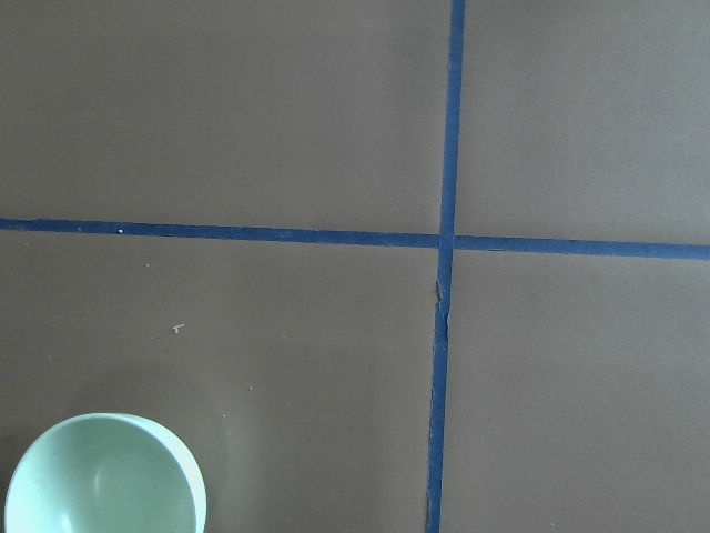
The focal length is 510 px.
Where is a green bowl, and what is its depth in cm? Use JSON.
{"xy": [104, 472], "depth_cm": 38.7}
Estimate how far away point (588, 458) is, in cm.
35.9
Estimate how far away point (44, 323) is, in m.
0.409
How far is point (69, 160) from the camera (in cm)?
41.5
